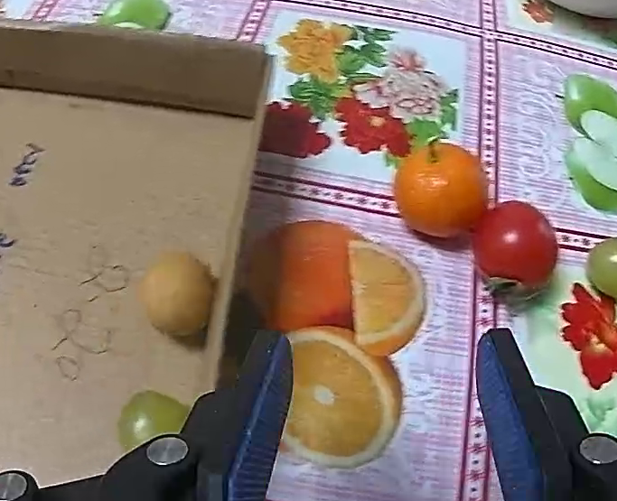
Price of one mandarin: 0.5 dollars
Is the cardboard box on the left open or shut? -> The cardboard box is open at the top.
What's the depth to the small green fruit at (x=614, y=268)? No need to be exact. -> 19 cm.
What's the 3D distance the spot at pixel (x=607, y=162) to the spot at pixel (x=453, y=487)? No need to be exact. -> 16 cm.
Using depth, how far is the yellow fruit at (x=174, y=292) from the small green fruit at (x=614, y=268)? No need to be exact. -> 16 cm.
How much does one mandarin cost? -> 0.5 dollars
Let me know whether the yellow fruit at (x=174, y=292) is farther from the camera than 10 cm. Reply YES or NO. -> YES.
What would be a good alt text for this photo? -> A robot gripper reaches over a patterned tablecloth with small round fruits on it and in a cardboard box.
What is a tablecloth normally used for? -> A tablecloth is normally used to cover and protect a table or make it look nicer.
